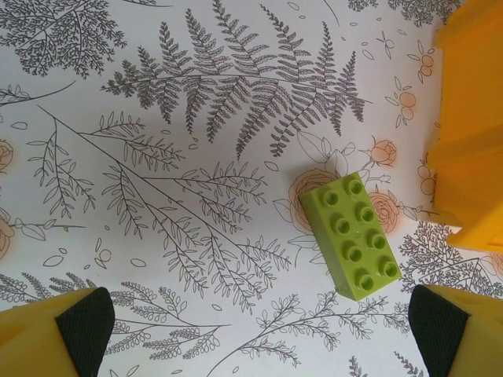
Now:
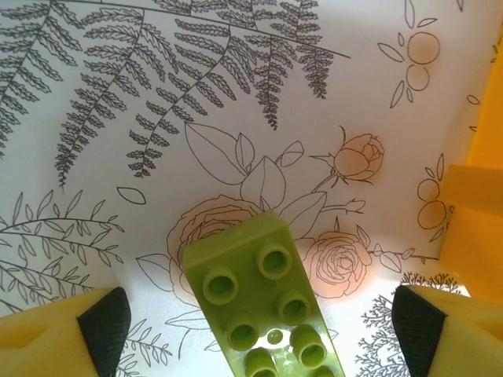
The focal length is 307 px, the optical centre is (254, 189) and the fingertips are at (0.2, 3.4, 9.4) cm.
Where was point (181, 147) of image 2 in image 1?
[295, 142]
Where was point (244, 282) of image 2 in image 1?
[340, 199]
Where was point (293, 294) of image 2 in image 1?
[365, 206]
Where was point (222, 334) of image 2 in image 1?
[330, 229]
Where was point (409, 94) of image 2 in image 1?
[404, 121]
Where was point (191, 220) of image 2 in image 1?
[301, 181]
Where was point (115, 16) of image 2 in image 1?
[265, 82]
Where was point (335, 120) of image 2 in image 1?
[369, 132]
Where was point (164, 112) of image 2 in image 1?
[287, 125]
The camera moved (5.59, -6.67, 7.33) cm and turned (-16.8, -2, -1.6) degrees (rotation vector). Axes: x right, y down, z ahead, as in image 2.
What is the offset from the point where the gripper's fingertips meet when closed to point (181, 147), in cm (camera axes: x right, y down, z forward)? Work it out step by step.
Match in image 1: (295, 142)
Lens distortion: small
Without the rotation = (295, 142) rotated by (16.8, 2, 1.6) degrees = (313, 43)
Parallax in x = 313 - 181 = 132 px
Pixels from centre = 313 - 254 = 59 px
Depth = (focal length · move right - pixels from centre · move ahead) / parallax = (307 · 5.59 - 59 · 7.33) / 132 = (1716.13 - 432.47) / 132 = 1283.66 / 132 = 9.7 cm
Right of the camera = (x - centre x) · depth / focal length = (181 - 254) · 9.7 / 307 = -2.3 cm
Down from the camera = (y - centre y) · depth / focal length = (147 - 189) · 9.7 / 307 = -1.3 cm
Offset = (right, down, depth) - fingertips = (-2.3, -1.3, 9.7) - (0.2, 3.4, 9.4) = (-2.5, -4.7, 0.3) cm
Would the fingertips close on that exact spot? no
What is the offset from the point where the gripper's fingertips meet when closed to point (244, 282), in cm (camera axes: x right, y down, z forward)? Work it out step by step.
Match in image 1: (340, 199)
Lens distortion: small
Without the rotation = (340, 199) rotated by (16.8, 2, 1.6) degrees = (356, 109)
Parallax in y = 109 - 282 = -173 px
Pixels from centre = 109 - 189 = -80 px
Depth = (focal length · move down - pixels from centre · move ahead) / parallax = (307 · (-6.67) - (-80) · 7.33) / (-173) = (-2047.69 - (-586.4)) / (-173) = -1461.29 / (-173) = 8.4 cm
Right of the camera = (x - centre x) · depth / focal length = (244 - 254) · 8.4 / 307 = -0.3 cm
Down from the camera = (y - centre y) · depth / focal length = (282 - 189) · 8.4 / 307 = 2.5 cm
Offset = (right, down, depth) - fingertips = (-0.3, 2.5, 8.4) - (0.2, 3.4, 9.4) = (-0.5, -0.9, -1.0) cm
Would the fingertips close on that exact spot? maybe
